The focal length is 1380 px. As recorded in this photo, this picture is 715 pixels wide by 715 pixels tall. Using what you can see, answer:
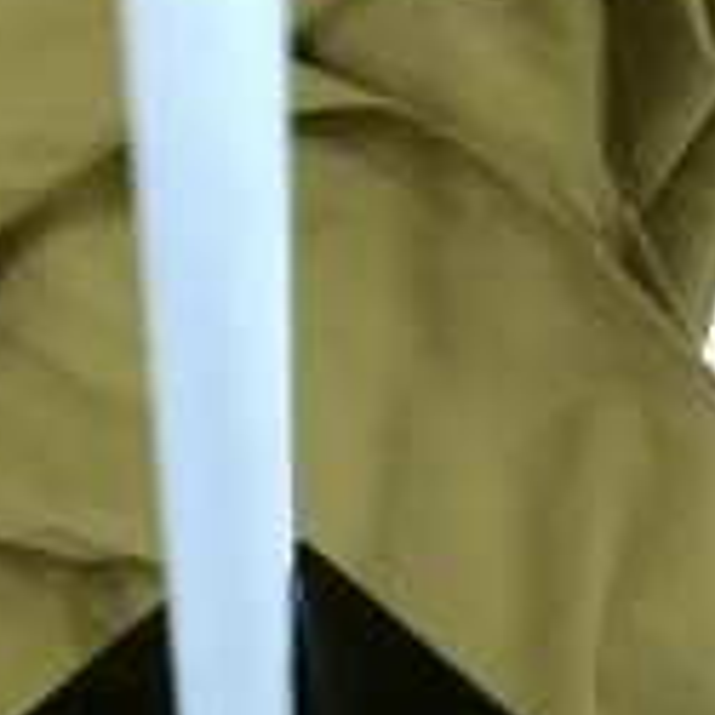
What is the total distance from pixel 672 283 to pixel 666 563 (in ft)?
0.221

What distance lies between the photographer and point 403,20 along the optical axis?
29.9 centimetres

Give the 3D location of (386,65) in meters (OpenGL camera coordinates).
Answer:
(0.006, 0.063, -0.297)

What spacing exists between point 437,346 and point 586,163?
0.059 m

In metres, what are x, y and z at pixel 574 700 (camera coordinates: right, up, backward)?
(0.050, -0.080, -0.322)

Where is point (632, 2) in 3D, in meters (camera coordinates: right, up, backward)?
(0.064, 0.083, -0.330)

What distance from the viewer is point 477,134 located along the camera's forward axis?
306 mm

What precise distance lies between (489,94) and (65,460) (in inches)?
4.87

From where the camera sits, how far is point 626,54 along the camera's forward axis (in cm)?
33.2

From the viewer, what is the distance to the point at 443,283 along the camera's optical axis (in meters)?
0.306

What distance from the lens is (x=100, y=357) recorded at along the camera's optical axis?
27.5cm

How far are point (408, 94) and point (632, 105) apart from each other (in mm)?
64

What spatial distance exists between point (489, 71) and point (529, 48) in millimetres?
14

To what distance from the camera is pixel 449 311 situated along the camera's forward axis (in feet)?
1.005

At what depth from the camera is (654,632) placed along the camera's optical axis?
33.3 cm

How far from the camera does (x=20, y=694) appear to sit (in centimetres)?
26.6

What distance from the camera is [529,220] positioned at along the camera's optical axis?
312mm

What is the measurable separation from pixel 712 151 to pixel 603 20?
43mm
